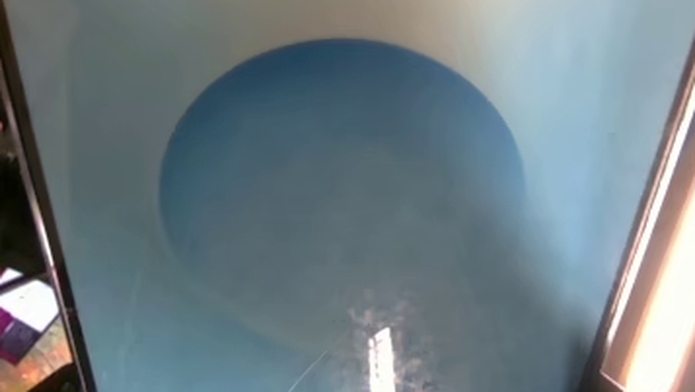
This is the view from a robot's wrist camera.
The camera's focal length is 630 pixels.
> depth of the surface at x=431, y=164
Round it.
About 7cm
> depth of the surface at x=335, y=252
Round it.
About 8cm
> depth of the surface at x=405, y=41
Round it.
About 6cm
